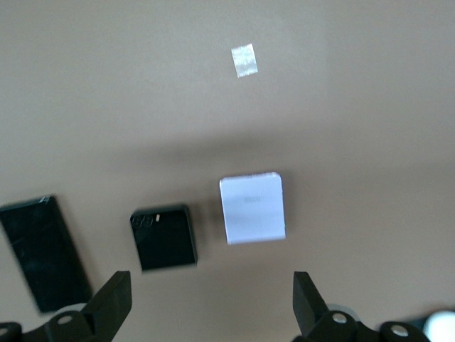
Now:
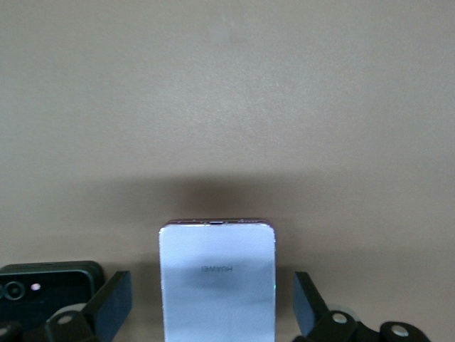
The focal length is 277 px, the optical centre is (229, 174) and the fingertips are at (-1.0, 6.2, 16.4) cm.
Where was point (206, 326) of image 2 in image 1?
[248, 230]
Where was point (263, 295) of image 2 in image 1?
[277, 211]
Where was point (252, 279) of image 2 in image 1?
[271, 203]
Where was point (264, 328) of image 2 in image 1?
[279, 228]
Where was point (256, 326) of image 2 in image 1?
[274, 228]
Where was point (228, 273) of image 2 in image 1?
[258, 201]
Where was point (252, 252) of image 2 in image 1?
[270, 189]
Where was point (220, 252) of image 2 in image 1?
[252, 190]
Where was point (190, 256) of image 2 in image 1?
[237, 194]
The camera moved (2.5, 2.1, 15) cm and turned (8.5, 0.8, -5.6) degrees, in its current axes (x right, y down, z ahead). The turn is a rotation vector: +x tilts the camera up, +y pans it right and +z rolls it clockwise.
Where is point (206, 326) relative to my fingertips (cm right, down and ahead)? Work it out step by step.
Match in image 1: (248, 230)
Lens distortion: small
Corrected for the turn = (248, 230) rotated by (-8.5, -0.8, 5.6) degrees = (237, 276)
Parallax in y = 276 - 326 = -50 px
Pixels from centre = 276 - 174 = 102 px
Depth = (focal length · move down - pixels from centre · move ahead) / parallax = (277 · 2.1 - 102 · 15) / (-50) = (581.7 - 1530) / (-50) = -948.3 / (-50) = 19.0 cm
Right of the camera ≈ -1.6 cm
Down from the camera ≈ 10.6 cm
Offset = (right, down, depth) - fingertips = (-1.6, 10.6, 19.0) - (-1.0, 6.2, 16.4) = (-0.6, 4.4, 2.6) cm
Would closing now pinch that exact spot? no
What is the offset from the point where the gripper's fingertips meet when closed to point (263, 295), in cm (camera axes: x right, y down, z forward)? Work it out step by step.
Match in image 1: (277, 211)
Lens distortion: small
Corrected for the turn = (277, 211) rotated by (-8.5, -0.8, 5.6) degrees = (269, 258)
Parallax in y = 258 - 295 = -37 px
Pixels from centre = 258 - 174 = 84 px
Depth = (focal length · move down - pixels from centre · move ahead) / parallax = (277 · 2.1 - 84 · 15) / (-37) = (581.7 - 1260) / (-37) = -678.3 / (-37) = 18.3 cm
Right of the camera = (x - centre x) · depth / focal length = (263 - 229) · 18.3 / 277 = 2.2 cm
Down from the camera = (y - centre y) · depth / focal length = (295 - 174) · 18.3 / 277 = 8.0 cm
Offset = (right, down, depth) - fingertips = (2.2, 8.0, 18.3) - (-1.0, 6.2, 16.4) = (3.2, 1.8, 1.9) cm
Would closing now pinch that exact spot? no
